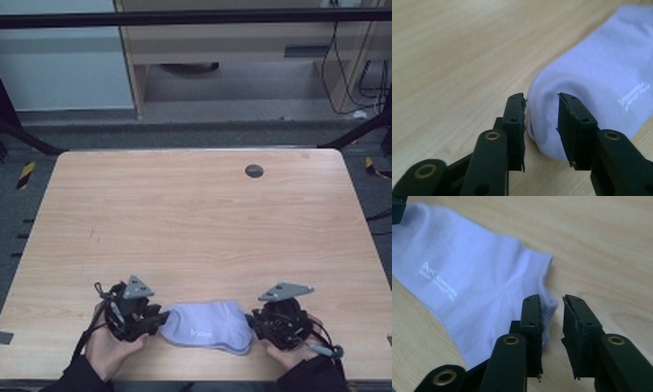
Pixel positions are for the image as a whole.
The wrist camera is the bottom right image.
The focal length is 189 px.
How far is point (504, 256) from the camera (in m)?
0.138
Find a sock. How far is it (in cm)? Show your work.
Position in the image: (464, 285)
Opposite edges: (431, 312), (519, 241)
Apparent span = sqrt((519 - 431)^2 + (312 - 241)^2) = 113 px
Actual span: about 9.0 cm
Distance from the camera = focal length * actual span / apparent span = 189 * 9.0 / 113 = 15.1 cm
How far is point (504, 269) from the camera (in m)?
0.131
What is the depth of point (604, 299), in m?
0.137
